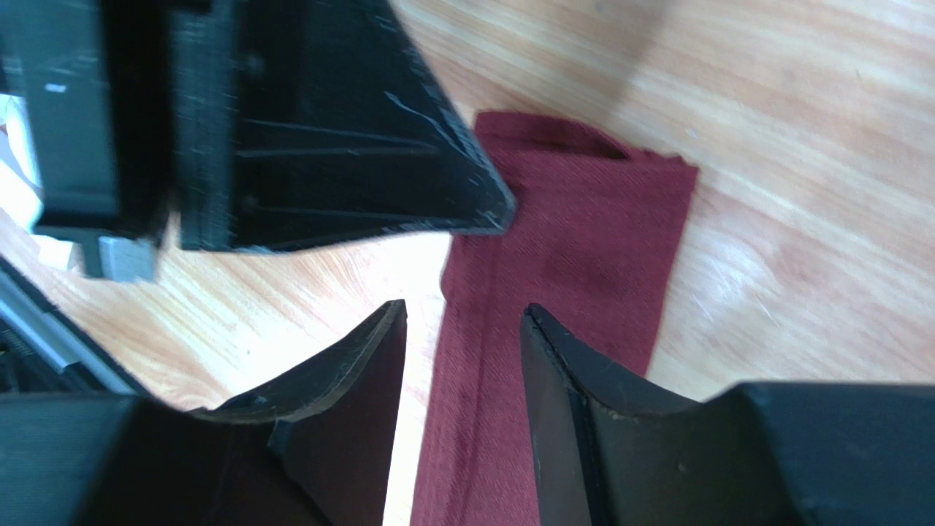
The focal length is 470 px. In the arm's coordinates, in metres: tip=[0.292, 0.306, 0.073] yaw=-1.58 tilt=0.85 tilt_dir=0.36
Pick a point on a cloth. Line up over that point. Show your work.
Cloth: at (579, 260)
Going straight down, the gripper lands at: (502, 293)
Offset right in the image ≈ 0.030 m
Offset up in the image ≈ 0.014 m
Image right, in the arm's axes = (cos(yaw), sin(yaw)) = (cos(-1.58), sin(-1.58)) = (-0.009, -1.000)
Image up, in the arm's axes = (-sin(yaw), cos(yaw)) = (1.000, -0.009)
Move = offset right · image right + offset up · image up = 0.030 · (-0.009, -1.000) + 0.014 · (1.000, -0.009) = (0.014, -0.030) m
Goal = tip + move = (0.292, 0.306) + (0.014, -0.030) = (0.306, 0.276) m
Distance to move = √(0.014² + (-0.030)²) = 0.033 m
Lined up before the move (within 0.02 m)? 0.033 ≥ 0.02, so no
